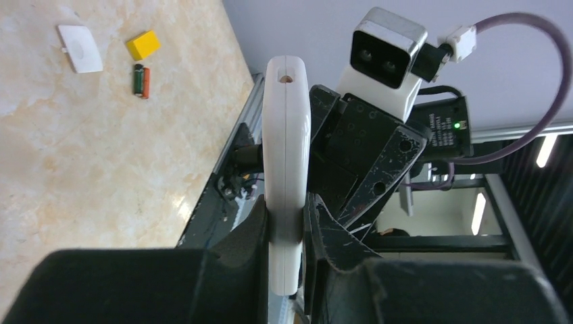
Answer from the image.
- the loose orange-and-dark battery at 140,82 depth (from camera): 38.8 cm
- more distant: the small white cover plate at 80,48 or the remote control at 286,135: the small white cover plate
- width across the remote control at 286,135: 1.6 cm
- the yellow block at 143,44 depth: 39.4 cm
